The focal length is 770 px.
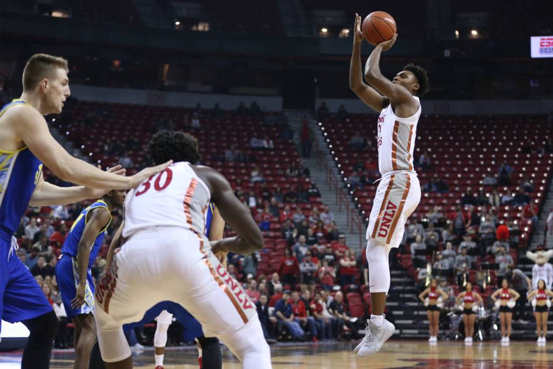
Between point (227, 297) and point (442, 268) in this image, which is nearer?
point (227, 297)

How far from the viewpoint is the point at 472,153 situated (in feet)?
87.5

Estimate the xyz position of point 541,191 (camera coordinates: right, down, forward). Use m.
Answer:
(8.23, 0.21, 23.91)

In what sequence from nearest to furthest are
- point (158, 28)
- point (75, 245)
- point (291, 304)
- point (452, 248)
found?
1. point (75, 245)
2. point (291, 304)
3. point (452, 248)
4. point (158, 28)

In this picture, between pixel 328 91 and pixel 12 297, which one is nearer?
pixel 12 297

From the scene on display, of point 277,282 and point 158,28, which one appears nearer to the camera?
point 277,282

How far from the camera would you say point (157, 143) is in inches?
175

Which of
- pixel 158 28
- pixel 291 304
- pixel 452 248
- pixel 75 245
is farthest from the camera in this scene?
pixel 158 28

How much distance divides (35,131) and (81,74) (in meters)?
25.3

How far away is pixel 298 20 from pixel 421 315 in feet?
49.8

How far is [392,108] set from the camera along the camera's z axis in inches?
257

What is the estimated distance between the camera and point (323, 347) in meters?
14.4

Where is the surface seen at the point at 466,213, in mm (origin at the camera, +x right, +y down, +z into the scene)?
(5280, 800, 21406)

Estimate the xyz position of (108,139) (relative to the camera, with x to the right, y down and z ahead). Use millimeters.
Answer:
(-5268, -1399, 24156)

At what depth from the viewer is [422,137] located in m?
27.9

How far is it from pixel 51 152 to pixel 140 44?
23.6 metres

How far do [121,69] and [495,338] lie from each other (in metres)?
17.6

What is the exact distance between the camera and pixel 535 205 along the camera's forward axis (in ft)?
75.5

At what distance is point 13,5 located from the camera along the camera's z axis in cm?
2570

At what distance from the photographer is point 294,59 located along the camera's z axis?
29.5m

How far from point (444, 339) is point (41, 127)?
1510 centimetres

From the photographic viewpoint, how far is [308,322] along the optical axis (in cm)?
1639

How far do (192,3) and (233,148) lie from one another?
769cm
